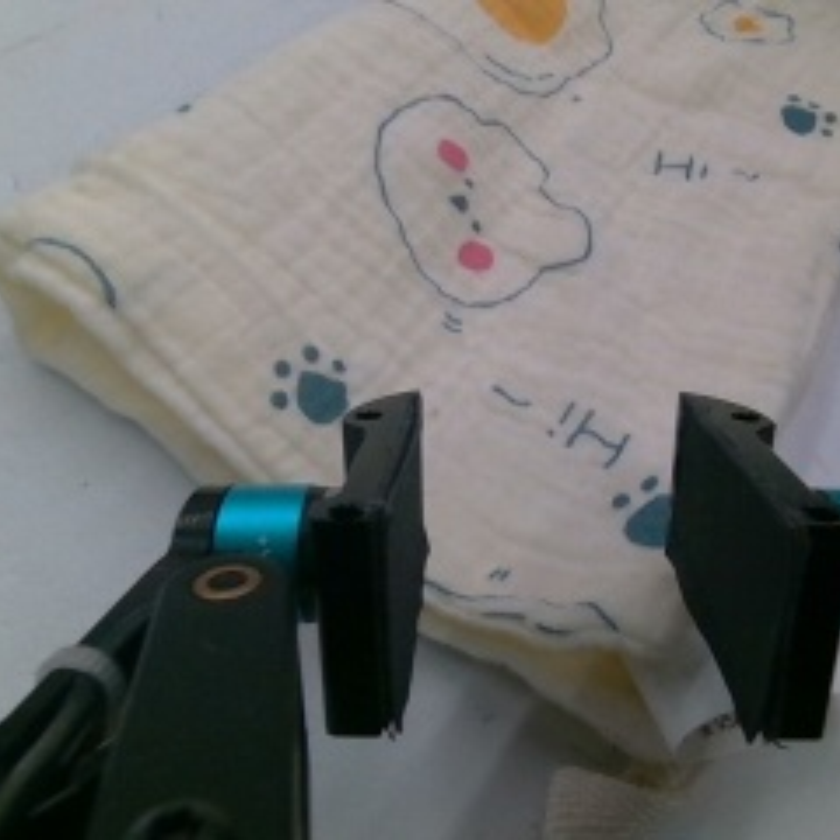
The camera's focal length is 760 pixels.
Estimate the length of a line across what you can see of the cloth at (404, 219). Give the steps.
Real size ≈ 14.6 cm
Opposite edges: (158, 124), (804, 374)
Size in the image = √((804 - 158)² + (374 - 124)²) = 693 px
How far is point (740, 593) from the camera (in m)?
0.08
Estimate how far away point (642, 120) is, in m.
0.21
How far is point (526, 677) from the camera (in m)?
0.12
